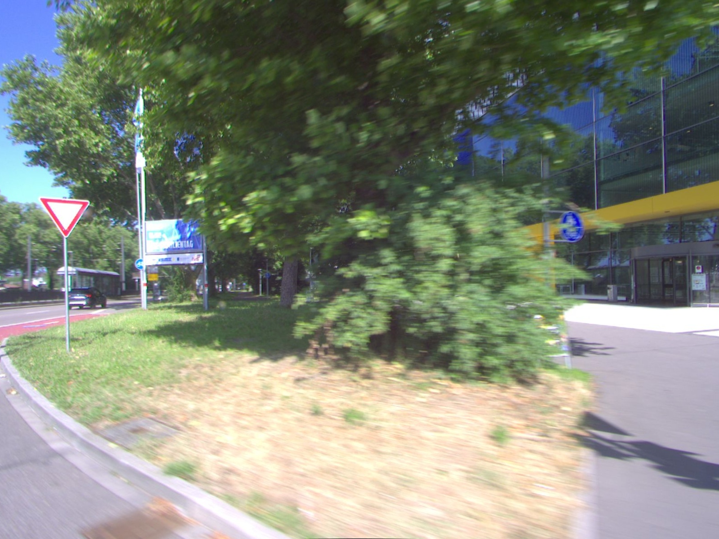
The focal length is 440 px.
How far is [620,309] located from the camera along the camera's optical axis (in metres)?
21.2

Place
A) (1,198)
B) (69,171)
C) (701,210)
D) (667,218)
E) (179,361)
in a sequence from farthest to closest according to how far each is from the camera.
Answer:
(1,198) > (69,171) > (667,218) > (701,210) > (179,361)

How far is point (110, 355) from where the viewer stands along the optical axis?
325 inches

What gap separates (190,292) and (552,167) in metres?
29.6

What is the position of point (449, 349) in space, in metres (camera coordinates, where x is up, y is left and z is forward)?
(-0.94, -1.10, 5.40)

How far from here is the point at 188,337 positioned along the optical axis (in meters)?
10.1

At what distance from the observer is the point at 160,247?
21.8 metres

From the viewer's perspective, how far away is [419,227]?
16.9ft

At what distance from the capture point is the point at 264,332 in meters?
12.0

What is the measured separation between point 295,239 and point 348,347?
200 centimetres

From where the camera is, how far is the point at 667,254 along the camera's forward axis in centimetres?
2136

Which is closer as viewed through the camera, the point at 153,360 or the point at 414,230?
the point at 414,230

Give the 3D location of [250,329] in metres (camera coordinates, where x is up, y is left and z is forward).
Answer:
(-1.62, 3.06, 12.26)

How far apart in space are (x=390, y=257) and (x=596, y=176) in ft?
83.4

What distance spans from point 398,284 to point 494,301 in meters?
1.29

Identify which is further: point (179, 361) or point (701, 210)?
point (701, 210)

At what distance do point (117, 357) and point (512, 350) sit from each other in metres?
6.78

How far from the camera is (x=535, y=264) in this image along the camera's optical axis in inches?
252

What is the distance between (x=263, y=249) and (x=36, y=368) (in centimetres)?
479

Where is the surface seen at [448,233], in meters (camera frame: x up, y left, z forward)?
(0.43, -1.10, 5.43)

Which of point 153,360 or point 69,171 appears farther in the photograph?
point 69,171

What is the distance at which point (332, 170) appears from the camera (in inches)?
218

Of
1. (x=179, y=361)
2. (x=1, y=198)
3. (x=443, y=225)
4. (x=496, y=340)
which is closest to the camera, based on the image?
(x=496, y=340)
